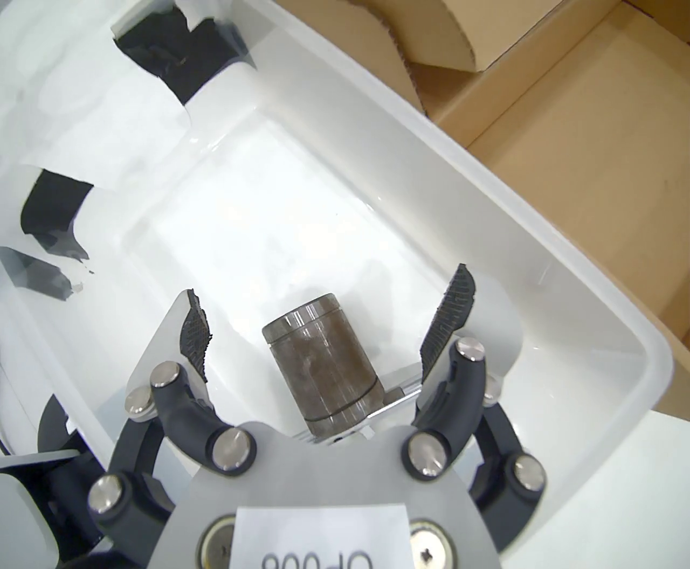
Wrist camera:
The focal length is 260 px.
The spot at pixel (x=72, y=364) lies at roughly 12.3 centimeters from the camera.
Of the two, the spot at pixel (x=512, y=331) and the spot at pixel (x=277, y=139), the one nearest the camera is the spot at pixel (x=512, y=331).
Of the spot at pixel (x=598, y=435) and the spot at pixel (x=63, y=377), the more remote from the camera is the spot at pixel (x=598, y=435).
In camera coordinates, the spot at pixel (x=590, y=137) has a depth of 18.9 centimeters.
